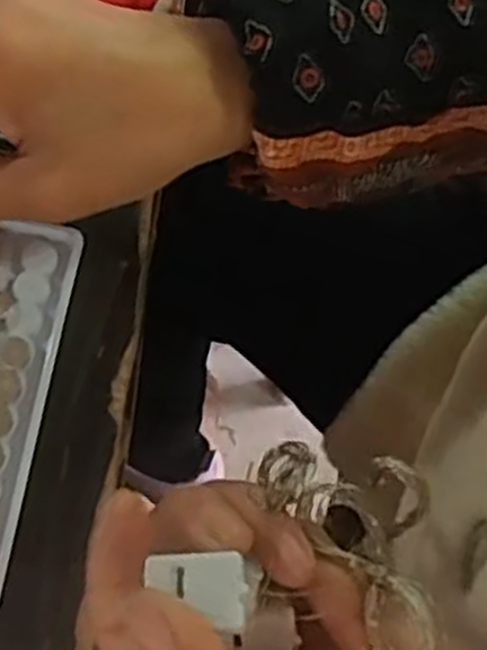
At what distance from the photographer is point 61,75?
252 mm

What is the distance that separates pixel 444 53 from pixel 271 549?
16.1 cm

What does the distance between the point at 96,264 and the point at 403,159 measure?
0.118 meters

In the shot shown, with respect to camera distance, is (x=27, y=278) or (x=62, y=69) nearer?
(x=62, y=69)

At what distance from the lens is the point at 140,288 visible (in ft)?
1.085

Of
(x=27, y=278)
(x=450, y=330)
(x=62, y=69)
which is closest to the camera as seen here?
(x=62, y=69)

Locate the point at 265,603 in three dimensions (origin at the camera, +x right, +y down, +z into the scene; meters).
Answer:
(0.005, 0.078, 0.268)

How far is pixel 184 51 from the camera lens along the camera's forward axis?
10.52 inches

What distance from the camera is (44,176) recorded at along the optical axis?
267 millimetres

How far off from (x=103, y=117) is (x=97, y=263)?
0.077 m

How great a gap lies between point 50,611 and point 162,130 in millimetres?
163

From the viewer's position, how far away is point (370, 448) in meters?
0.483

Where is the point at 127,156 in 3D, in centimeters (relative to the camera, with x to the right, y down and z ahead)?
(-3.6, -5.2, 26.5)

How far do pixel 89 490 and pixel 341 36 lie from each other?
176mm

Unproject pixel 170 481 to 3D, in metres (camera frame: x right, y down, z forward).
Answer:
(-0.065, 0.133, 0.792)

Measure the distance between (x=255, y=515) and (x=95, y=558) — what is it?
4.7 centimetres

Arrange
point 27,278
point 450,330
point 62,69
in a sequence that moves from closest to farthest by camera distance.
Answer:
point 62,69 < point 27,278 < point 450,330

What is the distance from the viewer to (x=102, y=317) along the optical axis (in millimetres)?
322

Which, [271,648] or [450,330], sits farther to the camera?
[450,330]

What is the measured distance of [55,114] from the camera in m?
0.256

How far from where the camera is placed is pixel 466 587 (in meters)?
0.310

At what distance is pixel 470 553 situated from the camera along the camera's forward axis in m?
0.317
